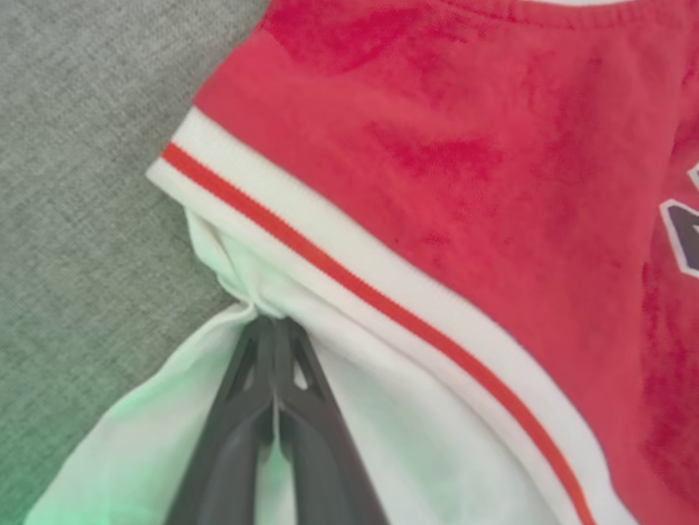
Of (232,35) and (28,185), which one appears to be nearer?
(28,185)

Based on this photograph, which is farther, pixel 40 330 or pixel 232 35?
pixel 232 35

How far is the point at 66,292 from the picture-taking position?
0.089 m

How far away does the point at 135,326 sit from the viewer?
0.095m

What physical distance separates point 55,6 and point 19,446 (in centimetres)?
10.0

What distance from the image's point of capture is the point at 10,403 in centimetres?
8.3

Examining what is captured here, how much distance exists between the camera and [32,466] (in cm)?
8.5

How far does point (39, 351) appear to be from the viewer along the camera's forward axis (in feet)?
0.282

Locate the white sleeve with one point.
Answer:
(427,504)

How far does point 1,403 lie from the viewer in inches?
3.24

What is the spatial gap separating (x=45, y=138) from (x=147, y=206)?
0.026 meters

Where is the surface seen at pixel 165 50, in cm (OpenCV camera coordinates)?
(-4.5, -5.2, 10.4)

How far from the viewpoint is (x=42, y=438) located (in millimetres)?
86

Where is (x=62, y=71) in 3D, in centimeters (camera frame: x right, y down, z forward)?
(-6.5, -4.4, 9.2)

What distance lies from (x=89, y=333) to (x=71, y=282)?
0.012 m

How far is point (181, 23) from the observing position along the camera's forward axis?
0.348ft
